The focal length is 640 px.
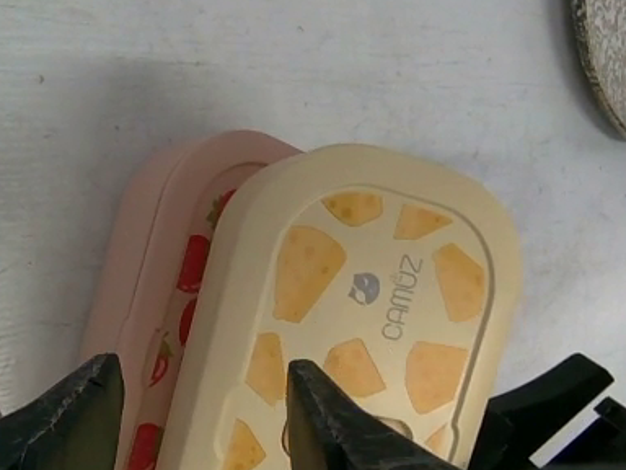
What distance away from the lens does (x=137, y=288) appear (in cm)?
22.5

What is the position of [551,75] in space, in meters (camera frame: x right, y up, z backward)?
(0.161, 0.107, -0.475)

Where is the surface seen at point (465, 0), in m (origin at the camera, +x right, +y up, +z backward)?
(0.088, 0.137, -0.408)

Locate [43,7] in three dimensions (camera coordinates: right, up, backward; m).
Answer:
(-0.104, 0.088, -0.243)

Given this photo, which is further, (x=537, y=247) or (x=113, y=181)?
(x=537, y=247)

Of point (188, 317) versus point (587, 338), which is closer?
point (188, 317)

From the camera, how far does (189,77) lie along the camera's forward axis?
0.288m

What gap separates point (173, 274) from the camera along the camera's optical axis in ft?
0.757

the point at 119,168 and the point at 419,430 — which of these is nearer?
the point at 419,430

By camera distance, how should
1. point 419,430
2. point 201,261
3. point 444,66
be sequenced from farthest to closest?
point 444,66 → point 201,261 → point 419,430

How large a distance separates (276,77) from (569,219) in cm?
29.0

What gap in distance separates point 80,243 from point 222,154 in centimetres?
7.2

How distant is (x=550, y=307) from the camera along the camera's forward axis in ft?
1.657

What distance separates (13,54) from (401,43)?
215 millimetres

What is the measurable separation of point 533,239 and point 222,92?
0.907 ft

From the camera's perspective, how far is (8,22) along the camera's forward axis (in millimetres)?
234

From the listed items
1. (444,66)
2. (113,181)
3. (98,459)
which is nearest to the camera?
(98,459)

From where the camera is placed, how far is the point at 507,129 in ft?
1.471

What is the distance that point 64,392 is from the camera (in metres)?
0.110

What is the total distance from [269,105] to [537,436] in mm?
195

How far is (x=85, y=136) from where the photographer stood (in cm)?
25.7

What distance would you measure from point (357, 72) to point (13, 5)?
0.180 metres

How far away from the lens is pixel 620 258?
56.9cm
